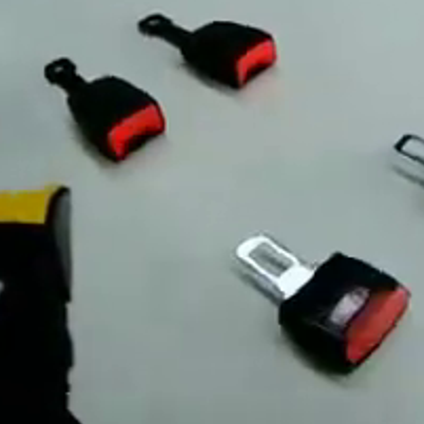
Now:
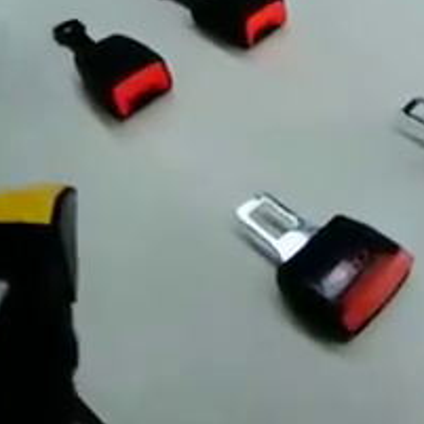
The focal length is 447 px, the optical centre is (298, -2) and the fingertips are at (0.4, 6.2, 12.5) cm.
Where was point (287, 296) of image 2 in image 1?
[290, 332]
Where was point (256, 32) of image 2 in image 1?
[246, 72]
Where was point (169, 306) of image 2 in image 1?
[172, 342]
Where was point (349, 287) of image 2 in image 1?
[350, 322]
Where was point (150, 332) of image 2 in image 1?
[153, 366]
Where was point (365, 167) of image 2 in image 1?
[360, 204]
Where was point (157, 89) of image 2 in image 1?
[150, 131]
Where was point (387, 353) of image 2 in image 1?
[387, 383]
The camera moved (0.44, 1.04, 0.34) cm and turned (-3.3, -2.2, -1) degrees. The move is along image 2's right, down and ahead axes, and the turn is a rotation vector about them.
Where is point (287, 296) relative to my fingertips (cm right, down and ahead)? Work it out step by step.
In image 1: (290, 332)
Lens distortion: too large to triangulate
Depth: about 17.1 cm
Right of the camera: about -0.5 cm
Down from the camera: about 13.6 cm
Offset = (right, down, depth) - fingertips = (-0.5, 13.6, 17.1) - (0.4, 6.2, 12.5) = (-0.9, 7.4, 4.6) cm
Would closing now pinch that exact spot? no
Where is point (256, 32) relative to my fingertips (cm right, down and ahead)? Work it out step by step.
In image 1: (246, 72)
Lens distortion: too large to triangulate
Depth: about 34.4 cm
Right of the camera = (x - centre x) * depth / focal length = (256 - 298) * 34.4 / 447 = -3.2 cm
Down from the camera = (y - centre y) * depth / focal length = (32 - (-2)) * 34.4 / 447 = 2.6 cm
Offset = (right, down, depth) - fingertips = (-3.2, 2.6, 34.4) - (0.4, 6.2, 12.5) = (-3.6, -3.6, 21.9) cm
Would closing now pinch that exact spot? no
